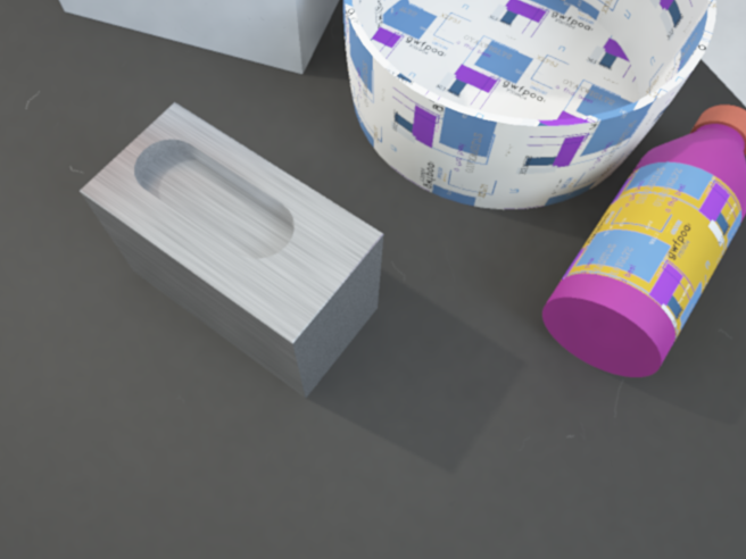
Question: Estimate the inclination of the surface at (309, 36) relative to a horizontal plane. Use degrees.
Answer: 90°

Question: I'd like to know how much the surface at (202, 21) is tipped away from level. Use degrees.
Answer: 90°

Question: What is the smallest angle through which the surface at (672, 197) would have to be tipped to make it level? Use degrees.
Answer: 15°

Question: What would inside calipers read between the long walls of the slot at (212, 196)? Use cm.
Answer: 3.0cm

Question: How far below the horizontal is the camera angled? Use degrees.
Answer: 64°

